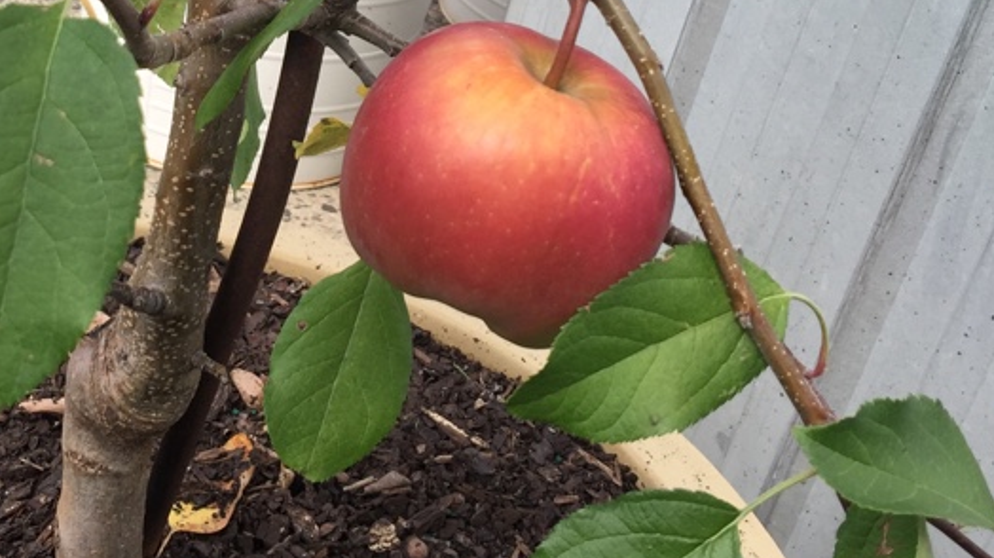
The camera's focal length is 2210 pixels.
1. Compute the norm of the vector from the green leaf at <21, 202> to the red apple at <503, 177>. (in meters) Tell me briefly.
Somewhere around 0.12 m.
2. How far does point <913, 160> sit from point <192, 228> (meters)? Tell me briefly.
0.32 m
3. I need to know if the red apple is closer than 0.2 m to the camera.
No
